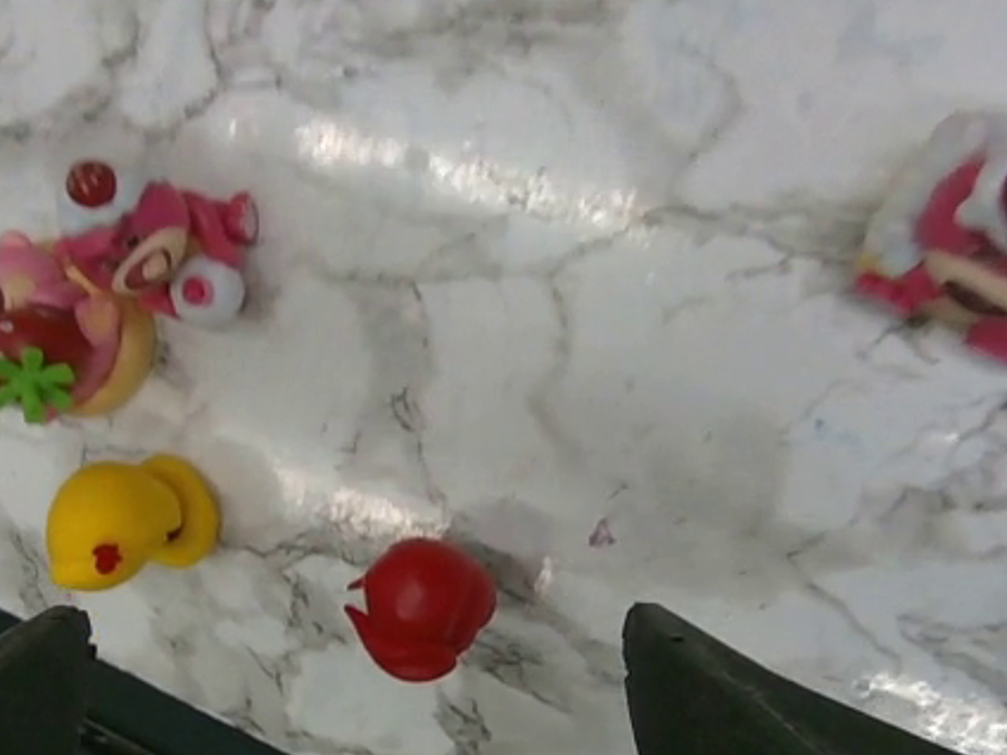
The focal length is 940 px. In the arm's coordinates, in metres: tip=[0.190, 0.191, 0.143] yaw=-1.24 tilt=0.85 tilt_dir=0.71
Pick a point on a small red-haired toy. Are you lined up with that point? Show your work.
Small red-haired toy: at (428, 599)
Where the gripper would land if lowered straight down: (548, 525)
Gap right in the image ~ -0.020 m
Gap up in the image ~ -0.015 m
Image right, in the arm's axes = (cos(yaw), sin(yaw)) = (cos(-1.24), sin(-1.24)) = (0.325, -0.946)
Image up, in the arm's axes = (-sin(yaw), cos(yaw)) = (0.946, 0.325)
Move = gap right * image right + gap up * image up = -0.020 * (0.325, -0.946) + (-0.015) * (0.946, 0.325) = (-0.021, 0.014) m
New position = tip + move = (0.190, 0.191) + (-0.021, 0.014) = (0.169, 0.205) m
Length of the move = sqrt((-0.021)**2 + 0.014**2) = 0.025 m
Lined up (within 0.02 m)? 0.025 >= 0.02, so no
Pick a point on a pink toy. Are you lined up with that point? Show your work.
Pink toy: at (1005, 238)
Where the gripper would land if lowered straight down: (548, 525)
Gap right in the image ~ 0.101 m
Gap up in the image ~ 0.065 m
Image right, in the arm's axes = (cos(yaw), sin(yaw)) = (cos(-1.24), sin(-1.24)) = (0.325, -0.946)
Image up, in the arm's axes = (-sin(yaw), cos(yaw)) = (0.946, 0.325)
Move = gap right * image right + gap up * image up = 0.101 * (0.325, -0.946) + 0.065 * (0.946, 0.325) = (0.094, -0.074) m
New position = tip + move = (0.190, 0.191) + (0.094, -0.074) = (0.284, 0.117) m
Length of the move = sqrt(0.094**2 + (-0.074)**2) = 0.120 m
Lined up (within 0.02 m)? 0.120 >= 0.02, so no
